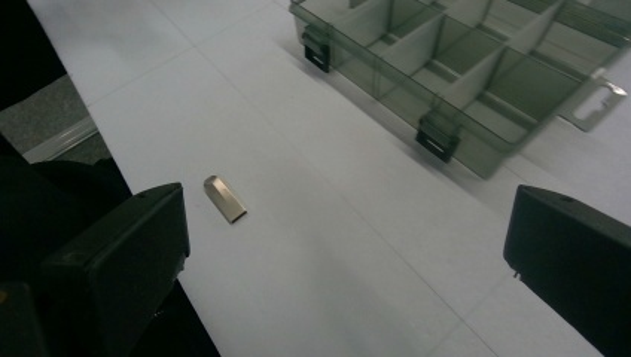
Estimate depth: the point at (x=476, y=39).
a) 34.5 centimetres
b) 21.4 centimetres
b
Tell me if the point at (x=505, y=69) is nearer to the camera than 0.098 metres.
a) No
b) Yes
a
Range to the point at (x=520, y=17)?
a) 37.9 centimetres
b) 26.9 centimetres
b
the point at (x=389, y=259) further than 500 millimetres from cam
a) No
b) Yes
a
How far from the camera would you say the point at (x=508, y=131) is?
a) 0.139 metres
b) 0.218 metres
b
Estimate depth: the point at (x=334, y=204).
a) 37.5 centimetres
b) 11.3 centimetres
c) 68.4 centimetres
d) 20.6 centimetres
d
